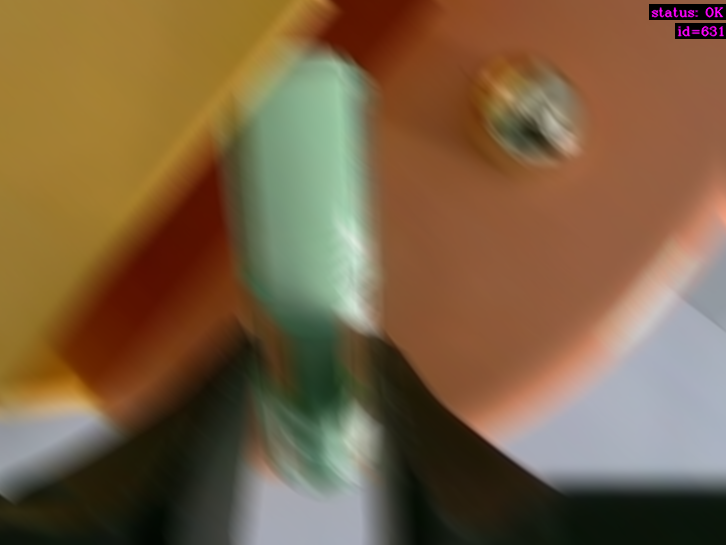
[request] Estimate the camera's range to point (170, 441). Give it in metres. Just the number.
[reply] 0.088
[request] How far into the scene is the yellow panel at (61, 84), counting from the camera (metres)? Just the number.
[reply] 0.128
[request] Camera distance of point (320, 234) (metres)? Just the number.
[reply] 0.132
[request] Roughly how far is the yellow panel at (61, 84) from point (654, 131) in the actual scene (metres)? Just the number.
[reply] 0.118
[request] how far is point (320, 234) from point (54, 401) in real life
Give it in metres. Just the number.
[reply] 0.070
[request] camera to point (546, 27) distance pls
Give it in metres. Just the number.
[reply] 0.162
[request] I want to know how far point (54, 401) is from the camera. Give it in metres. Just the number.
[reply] 0.154
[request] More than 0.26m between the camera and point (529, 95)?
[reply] no
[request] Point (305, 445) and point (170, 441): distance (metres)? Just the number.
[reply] 0.061
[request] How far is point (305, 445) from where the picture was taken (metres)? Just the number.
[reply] 0.147
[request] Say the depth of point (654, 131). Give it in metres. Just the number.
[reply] 0.158
